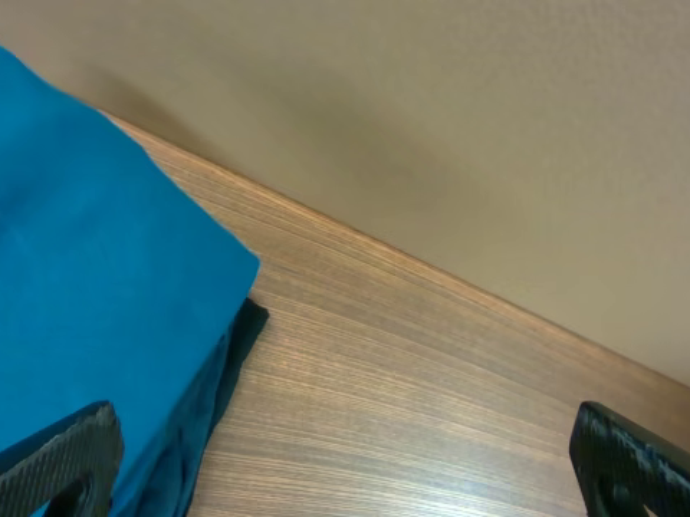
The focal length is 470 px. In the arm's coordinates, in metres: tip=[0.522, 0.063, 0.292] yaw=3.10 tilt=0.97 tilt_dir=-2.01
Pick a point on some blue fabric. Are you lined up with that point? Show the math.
Blue fabric: at (72, 279)
Spot straight below the gripper: (160, 446)
Error right in the image ≈ -0.062 m
Error up in the image ≈ 0.071 m
Image right, in the arm's axes = (cos(yaw), sin(yaw)) = (cos(3.10), sin(3.10)) = (-0.999, 0.042)
Image up, in the arm's axes = (-sin(yaw), cos(yaw)) = (-0.042, -0.999)
Move = error right × image right + error up × image up = -0.062 × (-0.999, 0.042) + 0.071 × (-0.042, -0.999) = (0.059, -0.074) m
New position = tip + move = (0.522, 0.063) + (0.059, -0.074) = (0.581, -0.011) m
Length of the move = √(0.059² + (-0.074)²) = 0.095 m
Lined up (within 0.02 m)? 0.095 ≥ 0.02, so no
